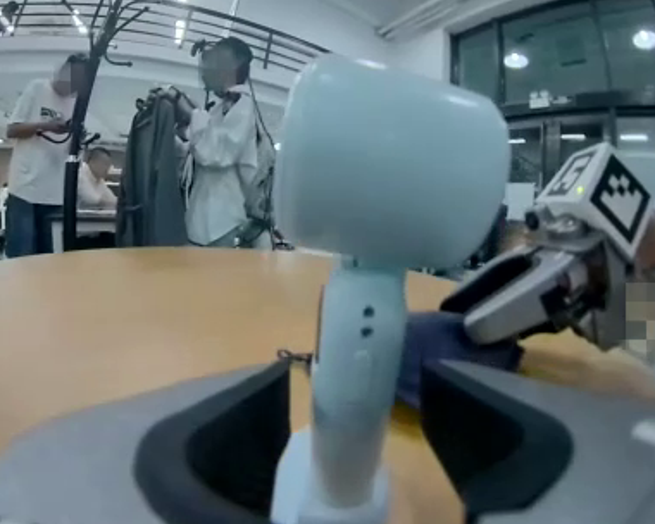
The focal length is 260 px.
Using depth, how far is point (543,62) from point (511,238)?
[A] 5.4 m
[B] 2.6 m
[C] 11.4 m
[D] 24.0 m
B

Say which is nearer to the lens: point (543,62) or point (200,350).
[A] point (543,62)
[B] point (200,350)
B

what depth is point (311,45) at
[A] 3.2 m
[B] 1.8 m
A

What is the distance between the camera and point (511,238)?
[A] 3.0 m
[B] 2.0 m
[C] 4.6 m
[D] 7.1 m
A

